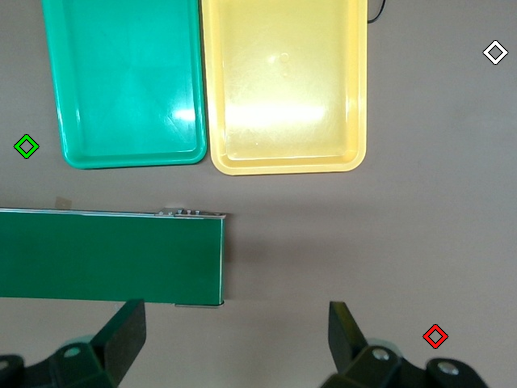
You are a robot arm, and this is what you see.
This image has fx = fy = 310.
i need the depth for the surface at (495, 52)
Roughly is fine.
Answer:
approximately 0.53 meters
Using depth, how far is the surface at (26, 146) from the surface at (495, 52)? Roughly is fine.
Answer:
approximately 0.84 meters
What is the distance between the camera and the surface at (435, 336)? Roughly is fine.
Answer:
approximately 0.61 meters
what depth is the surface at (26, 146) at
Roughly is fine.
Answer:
approximately 0.56 meters
